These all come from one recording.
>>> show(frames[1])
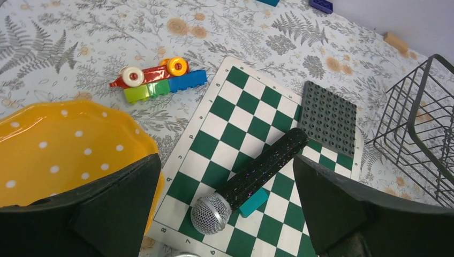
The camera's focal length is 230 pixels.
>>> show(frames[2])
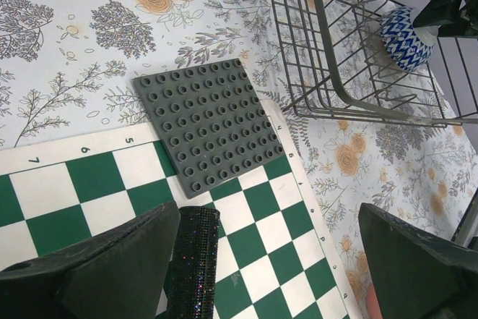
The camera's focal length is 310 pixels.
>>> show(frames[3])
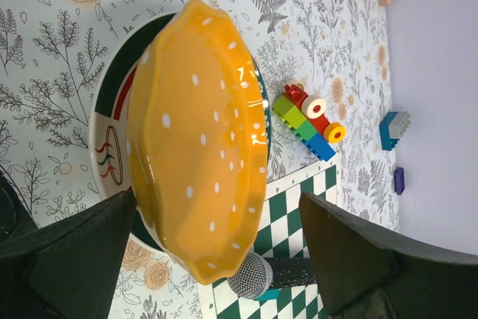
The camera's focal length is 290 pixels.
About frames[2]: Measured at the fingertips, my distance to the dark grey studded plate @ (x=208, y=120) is 20.2 cm.
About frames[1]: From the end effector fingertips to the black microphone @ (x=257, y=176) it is 19.7 cm.
